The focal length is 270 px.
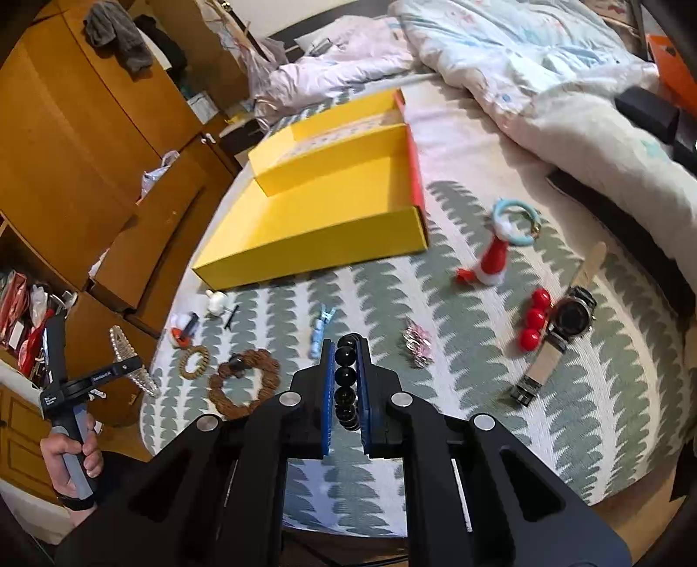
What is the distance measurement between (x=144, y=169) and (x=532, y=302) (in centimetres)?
155.5

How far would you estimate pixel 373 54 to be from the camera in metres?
0.784

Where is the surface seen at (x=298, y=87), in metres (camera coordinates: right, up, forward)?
(-0.172, 0.717, 0.810)

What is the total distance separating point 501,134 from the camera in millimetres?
344

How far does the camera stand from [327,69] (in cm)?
78.5

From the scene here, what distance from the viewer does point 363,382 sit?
8.9cm

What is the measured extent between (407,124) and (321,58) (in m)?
0.844

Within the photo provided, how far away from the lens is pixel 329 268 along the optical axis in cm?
32.2

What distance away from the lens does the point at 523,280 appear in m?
0.211

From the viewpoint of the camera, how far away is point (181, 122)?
1.206 meters

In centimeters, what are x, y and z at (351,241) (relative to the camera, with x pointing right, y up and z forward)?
(0.7, 4.0, 27.5)

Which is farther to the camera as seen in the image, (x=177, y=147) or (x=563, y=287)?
(x=177, y=147)

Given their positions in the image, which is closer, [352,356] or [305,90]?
[352,356]

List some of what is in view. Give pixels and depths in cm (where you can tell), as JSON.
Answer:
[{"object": "teal ring", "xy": [516, 220]}, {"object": "black bead bracelet", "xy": [346, 380]}, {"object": "blue clip", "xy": [320, 329], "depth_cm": 27.3}, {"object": "rumpled quilt", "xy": [523, 66]}, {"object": "wristwatch", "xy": [566, 319], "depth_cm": 15.8}, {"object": "Santa hat clip", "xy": [490, 262], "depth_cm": 20.4}]

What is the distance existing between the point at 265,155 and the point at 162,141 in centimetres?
112.0

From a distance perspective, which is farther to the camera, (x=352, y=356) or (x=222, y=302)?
(x=222, y=302)

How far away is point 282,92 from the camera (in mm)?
851

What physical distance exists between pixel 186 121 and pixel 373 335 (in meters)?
1.745
